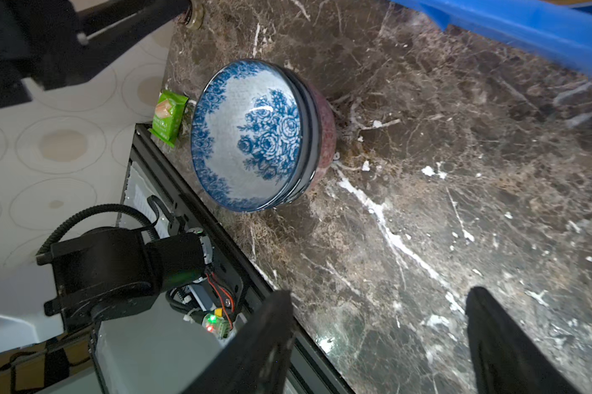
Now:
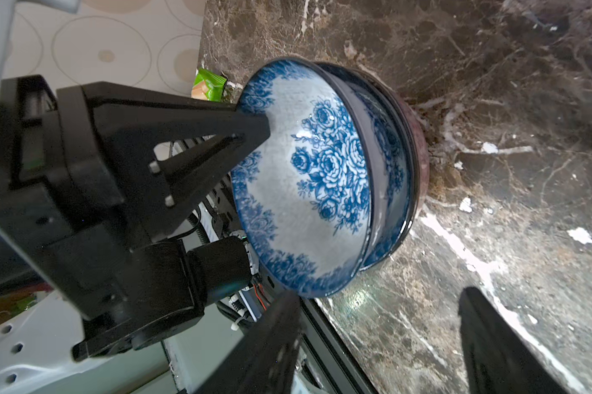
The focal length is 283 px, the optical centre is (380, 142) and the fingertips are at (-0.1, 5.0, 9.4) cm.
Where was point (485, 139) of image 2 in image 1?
[374, 118]
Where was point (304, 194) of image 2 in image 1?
[249, 168]
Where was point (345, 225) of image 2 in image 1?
[282, 178]
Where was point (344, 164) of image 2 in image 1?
[279, 140]
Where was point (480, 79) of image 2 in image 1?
[370, 79]
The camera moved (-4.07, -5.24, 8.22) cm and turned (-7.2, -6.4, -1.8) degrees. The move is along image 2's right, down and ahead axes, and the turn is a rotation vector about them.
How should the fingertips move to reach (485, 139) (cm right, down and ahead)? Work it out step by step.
Same point in image 1: (374, 118)
Lens distortion: small
With the camera's turn undone = (374, 118) rotated by (7.2, 6.4, 1.8) degrees = (407, 82)
Disparity in x = 407 - 485 = -78 px
Pixels from centre = 407 - 380 = 27 px
Depth = (focal length * move right - pixels from centre * move ahead) / disparity = (283 * (-4.07) - 27 * 8.22) / (-78) = (-1151.81 - 221.94) / (-78) = -1373.75 / (-78) = 17.6 cm
Right of the camera = (x - centre x) * depth / focal length = (485 - 380) * 17.6 / 283 = 6.5 cm
Down from the camera = (y - centre y) * depth / focal length = (139 - 142) * 17.6 / 283 = -0.2 cm
From the fingertips = (right, down, depth) - fingertips = (6.5, -0.2, 17.6) - (-0.1, 5.0, 9.4) = (6.6, -5.2, 8.2) cm
Between the fingers? no
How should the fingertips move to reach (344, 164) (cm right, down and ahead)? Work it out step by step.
Same point in image 1: (279, 140)
Lens distortion: small
With the camera's turn undone = (279, 140) rotated by (7.2, 6.4, 1.8) degrees = (313, 102)
Disparity in y = 102 - 164 = -62 px
Pixels from centre = 102 - 142 = -40 px
Depth = (focal length * move down - pixels from centre * move ahead) / disparity = (283 * (-5.24) - (-40) * 8.22) / (-62) = (-1482.92 - (-328.8)) / (-62) = -1154.12 / (-62) = 18.6 cm
Right of the camera = (x - centre x) * depth / focal length = (344 - 380) * 18.6 / 283 = -2.4 cm
Down from the camera = (y - centre y) * depth / focal length = (164 - 142) * 18.6 / 283 = 1.4 cm
From the fingertips = (right, down, depth) - fingertips = (-2.4, 1.4, 18.6) - (-0.1, 5.0, 9.4) = (-2.3, -3.6, 9.2) cm
Between the fingers? no
